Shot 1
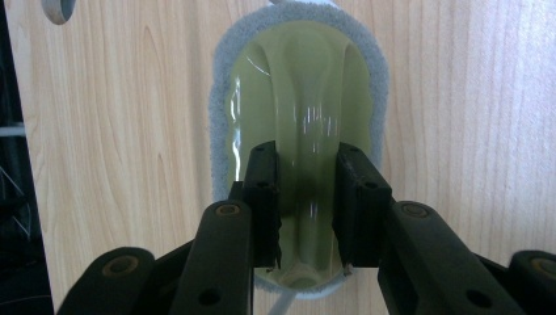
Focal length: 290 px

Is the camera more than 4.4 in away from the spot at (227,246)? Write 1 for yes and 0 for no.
0
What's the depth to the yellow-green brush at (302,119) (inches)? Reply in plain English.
The distance between the lens and the yellow-green brush at (302,119) is 3.7 in.
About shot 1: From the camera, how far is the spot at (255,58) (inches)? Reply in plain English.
The z-distance from the camera to the spot at (255,58) is 3.9 in.
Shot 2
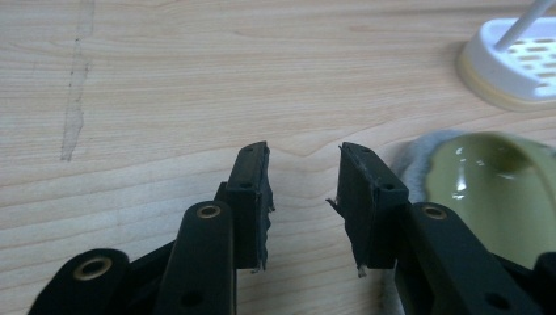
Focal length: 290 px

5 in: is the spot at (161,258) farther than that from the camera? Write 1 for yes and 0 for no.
0
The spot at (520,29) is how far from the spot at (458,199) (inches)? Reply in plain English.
The segment joining the spot at (458,199) and the spot at (520,29) has a length of 4.7 in.
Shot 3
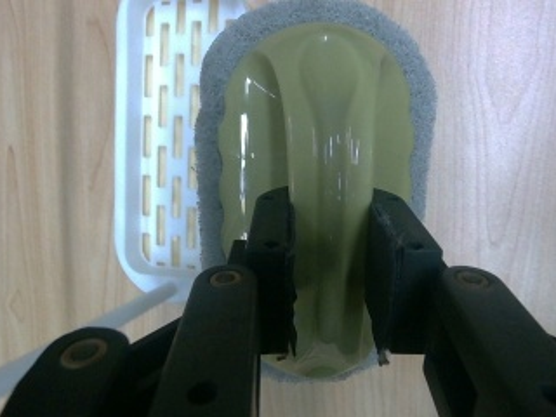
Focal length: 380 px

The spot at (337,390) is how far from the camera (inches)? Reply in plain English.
The spot at (337,390) sits 8.2 in from the camera.
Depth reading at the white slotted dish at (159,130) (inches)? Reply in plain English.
The distance from the camera to the white slotted dish at (159,130) comes out to 8.1 in.
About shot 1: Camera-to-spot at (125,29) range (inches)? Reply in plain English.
The spot at (125,29) lies at roughly 8.8 in from the camera.
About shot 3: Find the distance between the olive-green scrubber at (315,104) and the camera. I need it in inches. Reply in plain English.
The olive-green scrubber at (315,104) appears at a camera distance of 3.6 in.
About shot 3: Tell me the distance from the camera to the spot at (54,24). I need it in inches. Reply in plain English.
The spot at (54,24) has a depth from the camera of 8.9 in.
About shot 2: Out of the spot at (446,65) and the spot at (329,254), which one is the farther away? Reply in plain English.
Depth comparison of the spot at (446,65) and the spot at (329,254): the farther is the spot at (446,65).
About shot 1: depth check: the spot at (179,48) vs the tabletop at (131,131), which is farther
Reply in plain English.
Comparing the spot at (179,48) with the tabletop at (131,131), the object at greater depth is the tabletop at (131,131).
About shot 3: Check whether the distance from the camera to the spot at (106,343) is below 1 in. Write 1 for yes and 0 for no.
0
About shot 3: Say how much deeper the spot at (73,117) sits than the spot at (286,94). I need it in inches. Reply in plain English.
The camera's distance to the spot at (73,117) is greater than its distance to the spot at (286,94) by 5.4 in.
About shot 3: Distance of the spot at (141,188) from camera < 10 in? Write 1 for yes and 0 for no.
1
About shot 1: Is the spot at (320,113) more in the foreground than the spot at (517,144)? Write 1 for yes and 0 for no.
1
